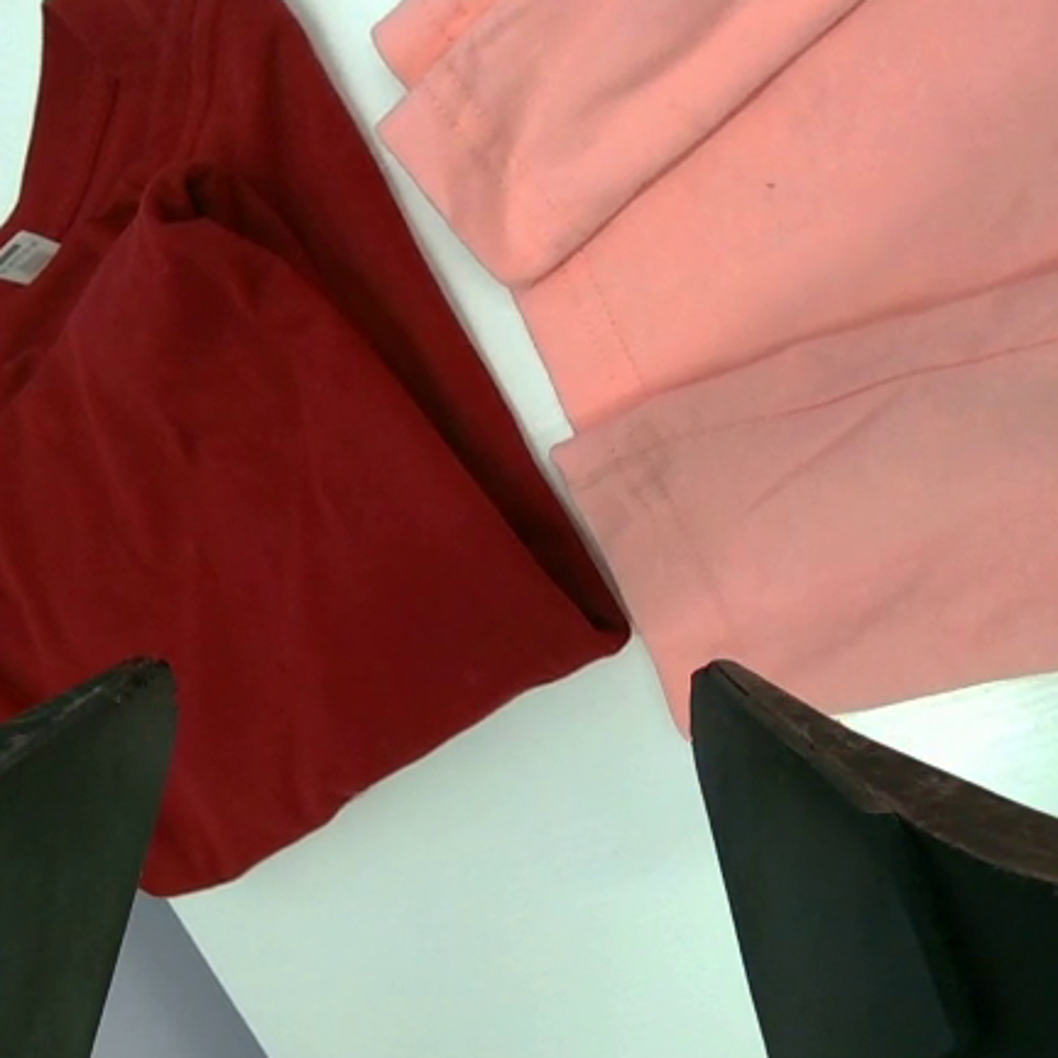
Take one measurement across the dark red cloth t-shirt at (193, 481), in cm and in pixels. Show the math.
Physical size ≈ 24.8 cm
Opposite edges: (22, 184), (368, 785)
Apparent size = √((368 − 22)² + (785 − 184)²) = 693 px
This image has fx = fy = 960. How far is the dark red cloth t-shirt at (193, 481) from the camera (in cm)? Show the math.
Depth = focal length × physical size / apparent size = 960 × 24.8 / 693 = 34.4 cm
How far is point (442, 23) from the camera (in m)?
0.242
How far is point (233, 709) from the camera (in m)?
0.346
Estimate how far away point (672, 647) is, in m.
0.269
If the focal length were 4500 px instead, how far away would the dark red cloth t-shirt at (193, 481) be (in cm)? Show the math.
Depth = focal length × physical size / apparent size = 4500 × 24.8 / 693 = 161.0 cm
